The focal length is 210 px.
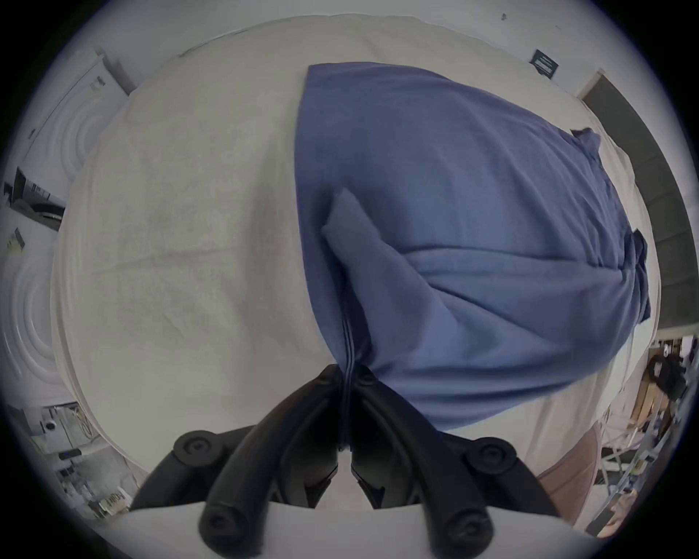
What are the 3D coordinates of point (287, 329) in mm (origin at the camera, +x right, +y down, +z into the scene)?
(-38, 30, 119)

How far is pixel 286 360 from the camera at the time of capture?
0.383 feet

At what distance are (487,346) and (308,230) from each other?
141 mm

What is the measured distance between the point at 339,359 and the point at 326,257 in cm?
6.1

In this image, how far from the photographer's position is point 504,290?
0.12m

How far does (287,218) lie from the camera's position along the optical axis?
129 mm

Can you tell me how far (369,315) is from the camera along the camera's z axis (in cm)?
11.4

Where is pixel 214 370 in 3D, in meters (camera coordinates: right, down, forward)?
(-0.093, 0.062, 0.114)

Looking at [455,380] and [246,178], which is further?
[246,178]

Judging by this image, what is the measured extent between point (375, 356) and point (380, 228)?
7.7cm

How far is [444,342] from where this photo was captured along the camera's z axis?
11.3 centimetres

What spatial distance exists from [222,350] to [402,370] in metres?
0.12

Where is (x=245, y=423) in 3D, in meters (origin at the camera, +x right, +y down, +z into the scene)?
(-0.073, 0.100, 0.109)

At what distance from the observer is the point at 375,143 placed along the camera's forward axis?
133mm

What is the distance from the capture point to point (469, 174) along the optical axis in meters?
0.13

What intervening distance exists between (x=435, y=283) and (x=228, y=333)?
0.451 ft

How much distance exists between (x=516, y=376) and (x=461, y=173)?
16.4cm

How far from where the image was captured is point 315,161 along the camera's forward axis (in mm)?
130

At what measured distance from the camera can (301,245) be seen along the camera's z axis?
0.13 metres
